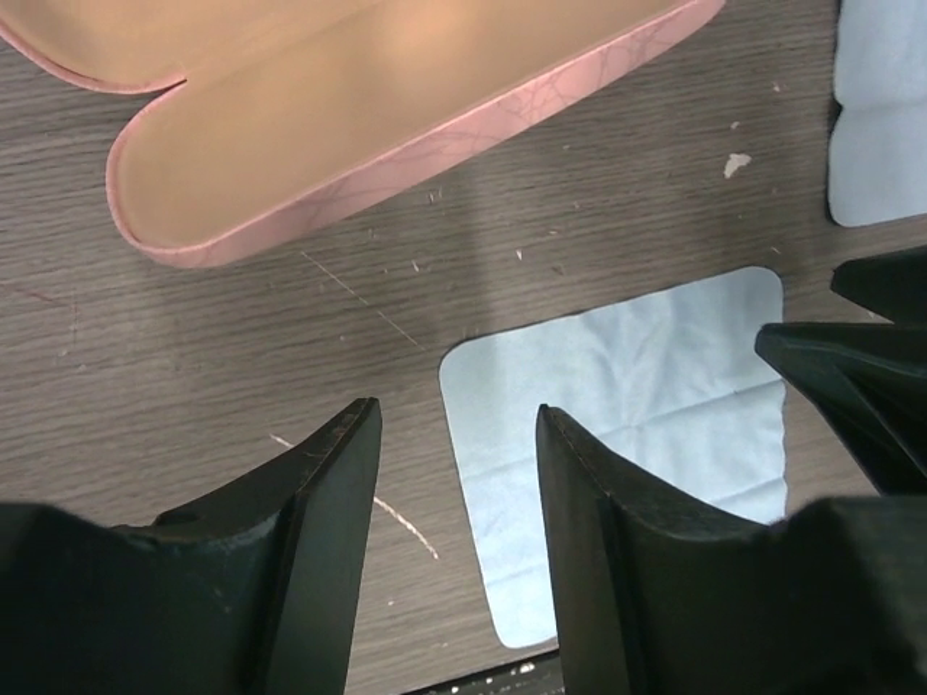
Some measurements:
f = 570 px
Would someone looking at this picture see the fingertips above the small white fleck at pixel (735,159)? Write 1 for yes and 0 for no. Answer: 0
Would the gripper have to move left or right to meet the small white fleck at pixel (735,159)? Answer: right
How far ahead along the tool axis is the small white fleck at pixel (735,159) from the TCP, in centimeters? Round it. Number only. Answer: 9
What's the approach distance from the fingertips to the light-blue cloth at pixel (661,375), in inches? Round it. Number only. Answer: 2
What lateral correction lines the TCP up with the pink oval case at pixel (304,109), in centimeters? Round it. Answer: left by 4
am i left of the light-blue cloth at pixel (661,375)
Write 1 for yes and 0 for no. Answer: 1
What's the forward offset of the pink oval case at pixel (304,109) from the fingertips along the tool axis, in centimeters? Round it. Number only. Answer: 6
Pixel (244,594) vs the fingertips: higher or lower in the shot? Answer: lower
